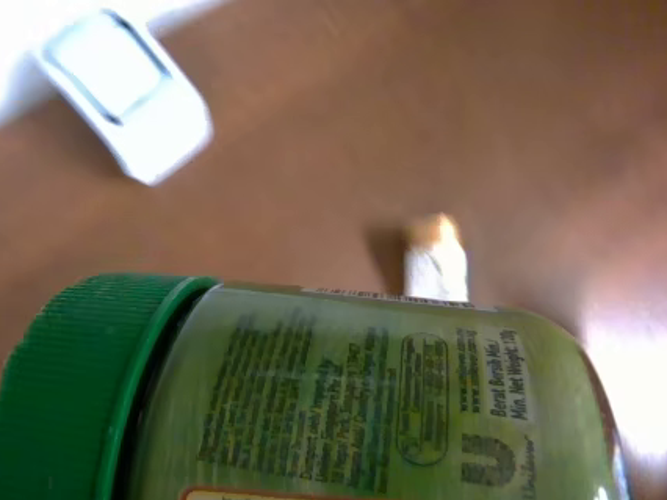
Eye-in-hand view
Which would a tape measure from the camera show a smaller reading for, the scanner or the green lid? -> the green lid
To put the scanner dead centre, is aiming the camera a bit more to the right the correct fix? -> no
Told to pick the object farther right in the photo, which should the robot choose: the green lid or the jar? -> the jar
From the camera's view, is the claim 'the scanner is not left of the jar' mistaken? -> yes
